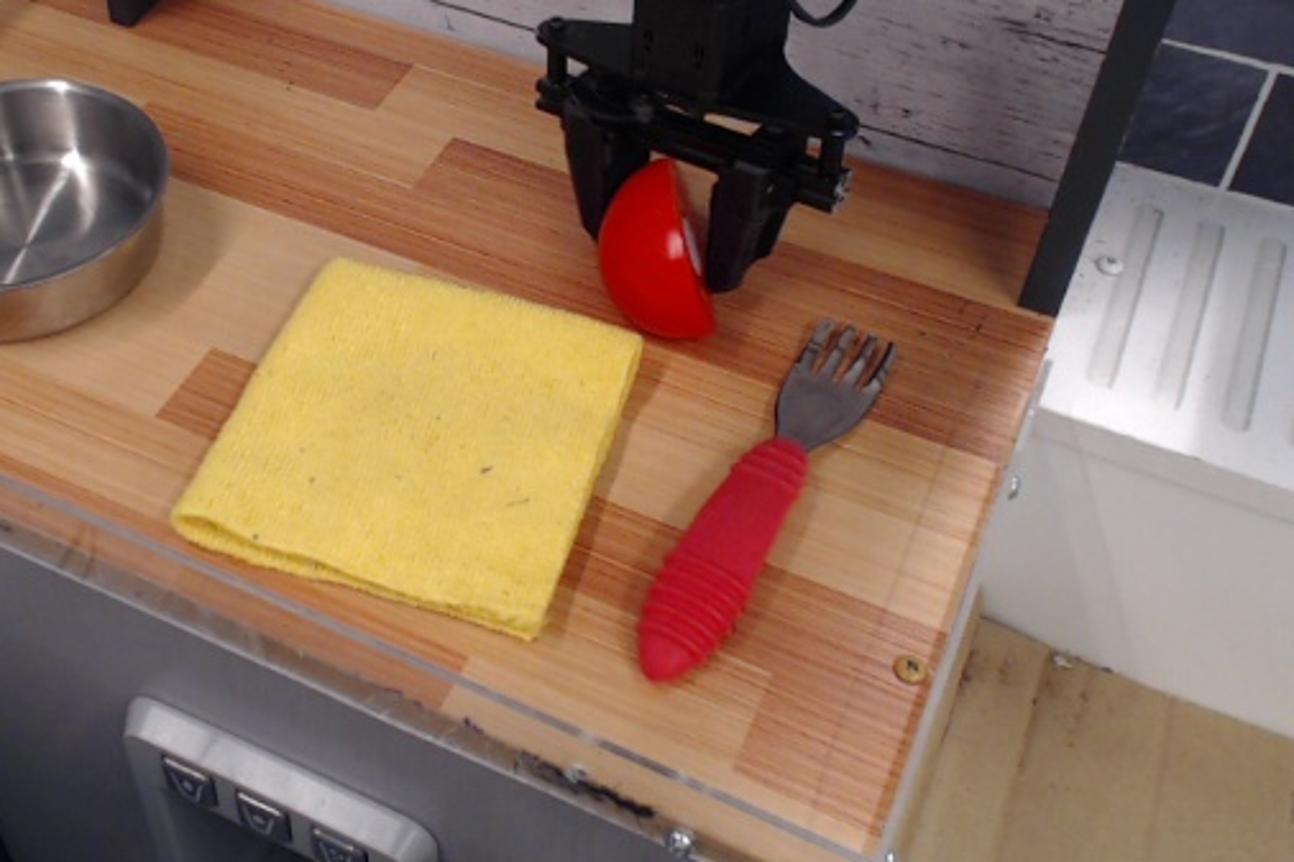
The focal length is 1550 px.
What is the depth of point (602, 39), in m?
0.467
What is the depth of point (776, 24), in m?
0.456
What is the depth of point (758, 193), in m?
0.443
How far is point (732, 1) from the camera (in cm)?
42.4
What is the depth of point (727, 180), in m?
0.448
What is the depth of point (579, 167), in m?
0.481
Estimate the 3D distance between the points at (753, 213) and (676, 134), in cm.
3.5
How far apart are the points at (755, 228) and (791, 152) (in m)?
0.024
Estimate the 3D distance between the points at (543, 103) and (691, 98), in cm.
6.2
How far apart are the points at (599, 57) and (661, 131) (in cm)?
2.9
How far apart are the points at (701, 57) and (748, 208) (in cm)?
4.7
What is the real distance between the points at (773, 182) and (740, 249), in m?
0.026
